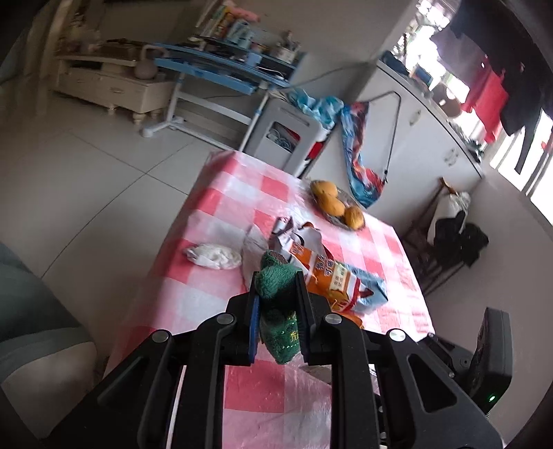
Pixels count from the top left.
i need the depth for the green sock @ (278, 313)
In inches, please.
4.1 inches
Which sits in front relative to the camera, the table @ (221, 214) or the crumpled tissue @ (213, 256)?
the crumpled tissue
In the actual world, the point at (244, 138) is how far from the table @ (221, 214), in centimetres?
107.5 centimetres
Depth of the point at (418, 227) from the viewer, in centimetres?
130.0 centimetres
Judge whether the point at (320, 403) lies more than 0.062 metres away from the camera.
yes
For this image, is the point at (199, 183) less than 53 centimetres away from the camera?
yes
